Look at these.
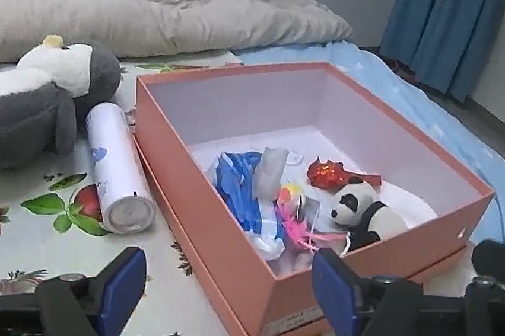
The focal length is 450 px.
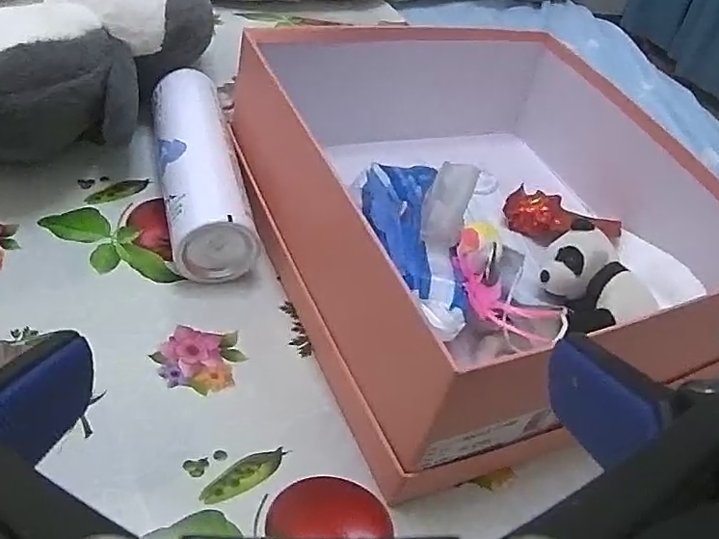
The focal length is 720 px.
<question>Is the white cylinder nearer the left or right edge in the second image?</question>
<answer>left</answer>
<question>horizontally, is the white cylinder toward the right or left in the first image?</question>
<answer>left</answer>
